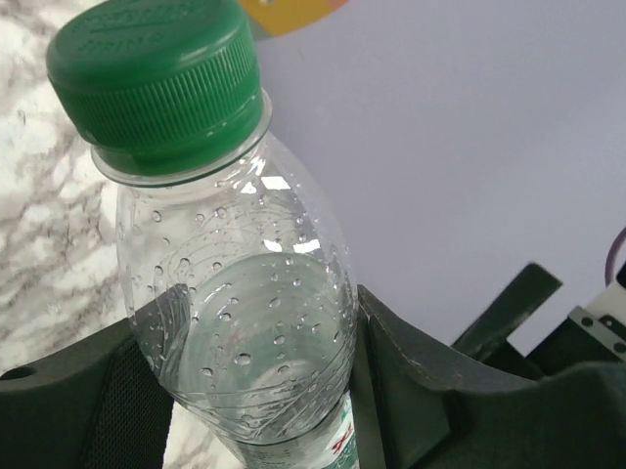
1. Give me the range from the camera to point (402,368). [m]
0.079
2. nearer the camera? point (426,215) or point (536,266)
point (536,266)
3. What's the depth of point (199,192) in this frame (m)?
0.081
4. how far is point (210,215) from point (444,262) in real life
[m]
0.721
5. What's the distance to point (184,220) from the camera position (m)?
0.084
